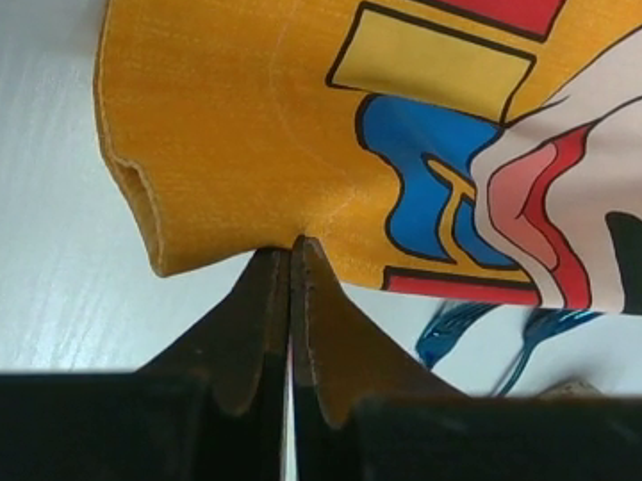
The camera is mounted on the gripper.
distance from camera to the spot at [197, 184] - 14.4 centimetres
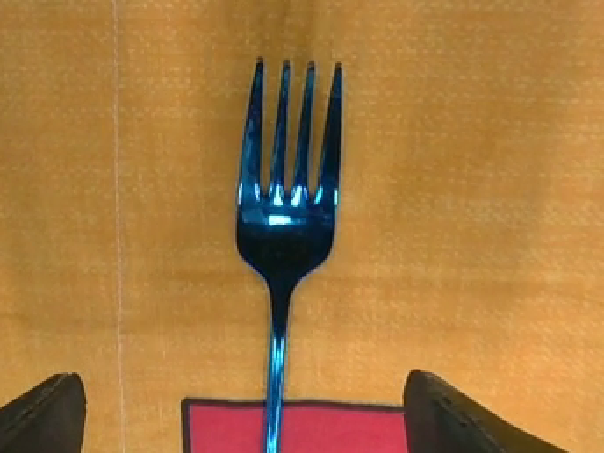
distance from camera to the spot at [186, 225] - 16.6 centimetres
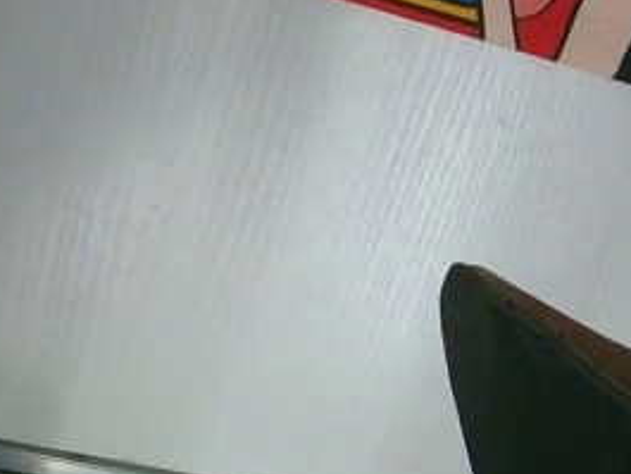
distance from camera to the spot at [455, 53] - 33.6 centimetres
